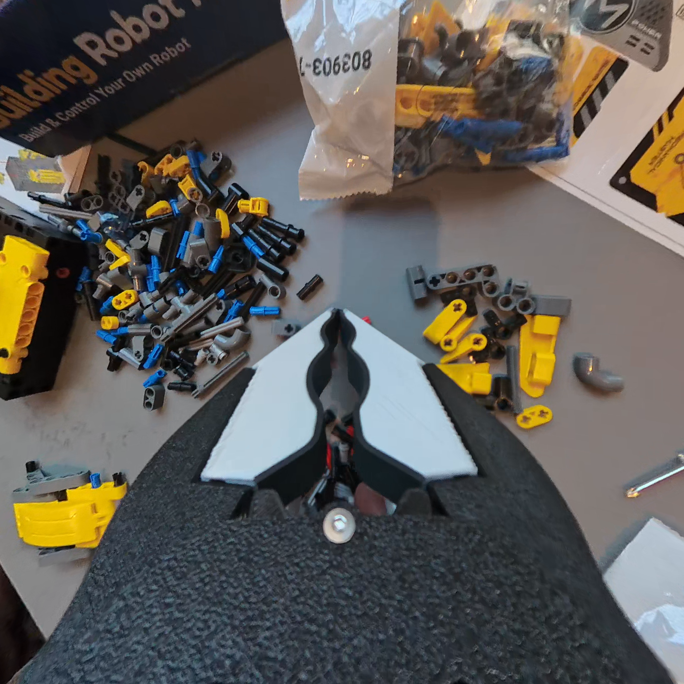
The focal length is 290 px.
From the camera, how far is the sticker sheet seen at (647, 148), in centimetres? 12.2
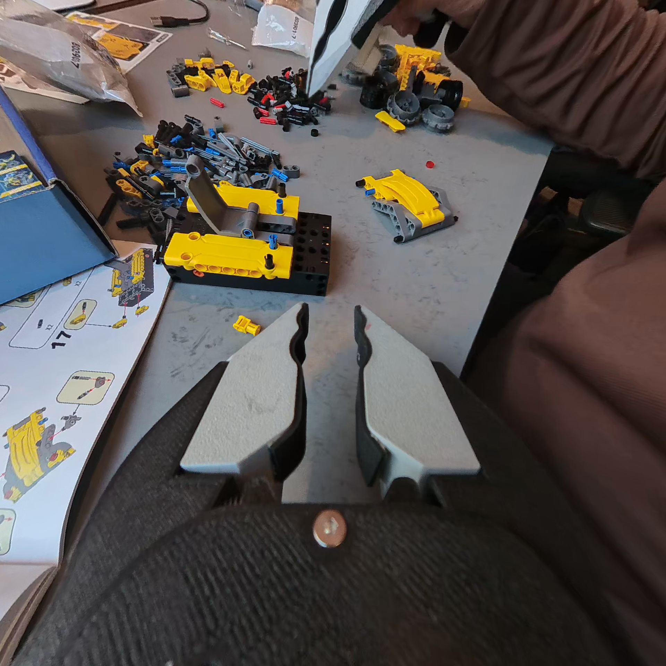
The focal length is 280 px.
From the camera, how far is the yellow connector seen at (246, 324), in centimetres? 17.6
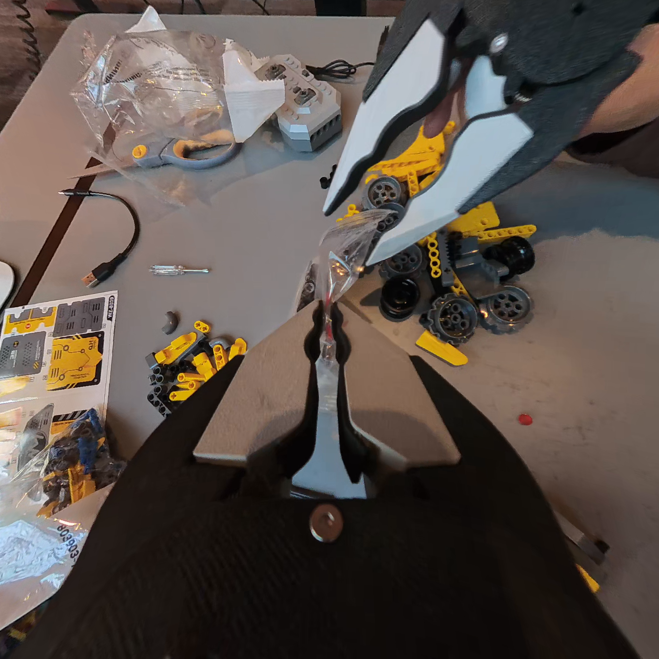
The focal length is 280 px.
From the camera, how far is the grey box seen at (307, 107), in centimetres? 25.9
